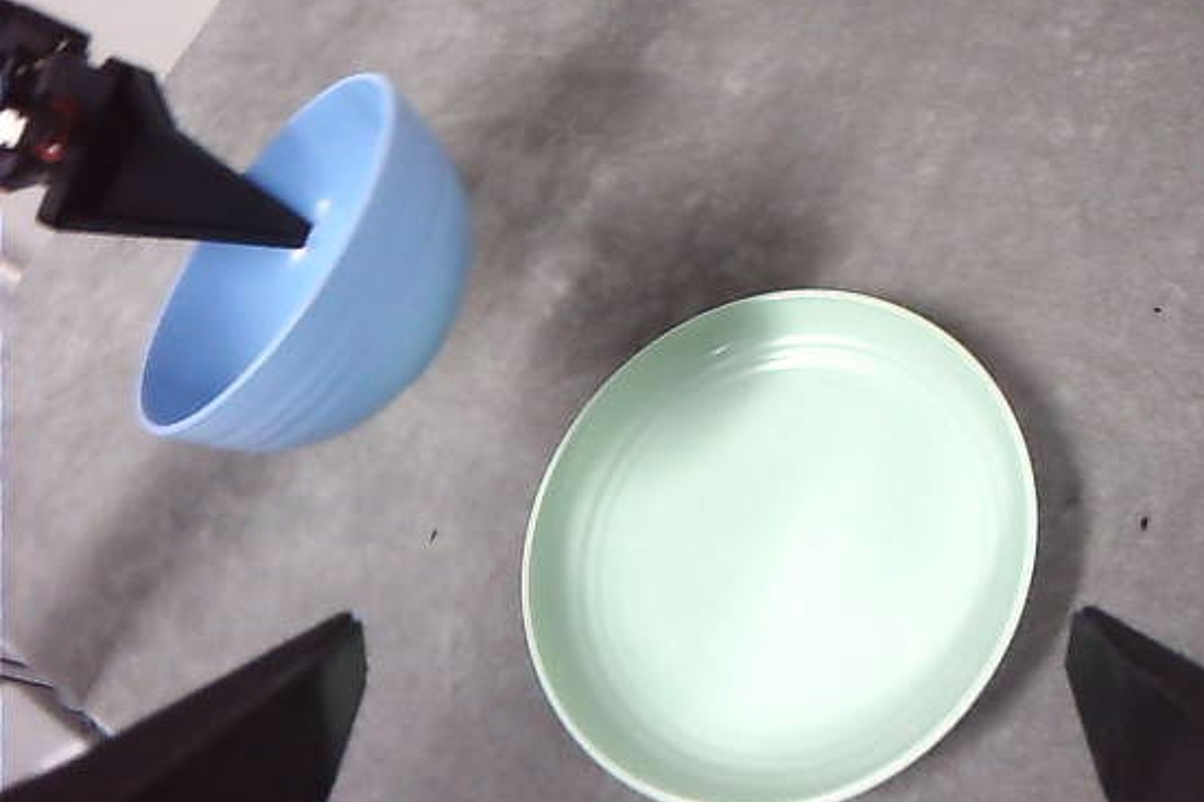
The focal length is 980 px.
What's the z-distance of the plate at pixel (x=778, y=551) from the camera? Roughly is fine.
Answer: 37 cm
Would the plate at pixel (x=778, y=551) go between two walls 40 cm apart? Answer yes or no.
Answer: yes
